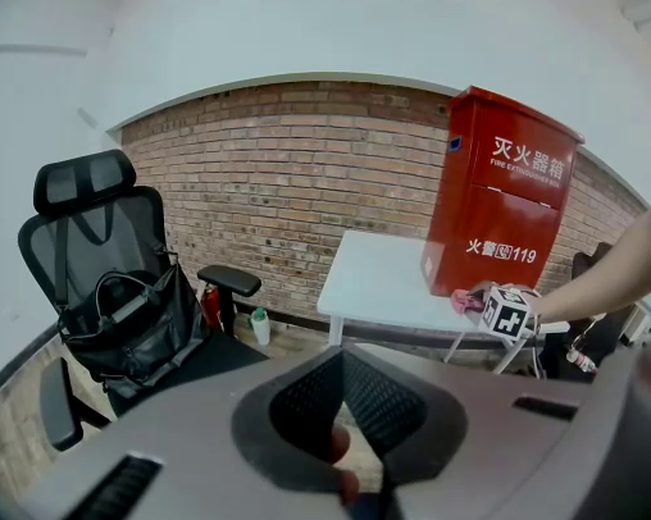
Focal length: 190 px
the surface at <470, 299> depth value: 40.1 cm.
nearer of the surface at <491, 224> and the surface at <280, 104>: The surface at <491, 224>.
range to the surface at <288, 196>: 97.6 cm.
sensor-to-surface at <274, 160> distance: 91.0 cm.
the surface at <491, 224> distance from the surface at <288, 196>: 88.5 cm.
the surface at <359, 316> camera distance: 43.3 cm.
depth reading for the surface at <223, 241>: 120.4 cm.
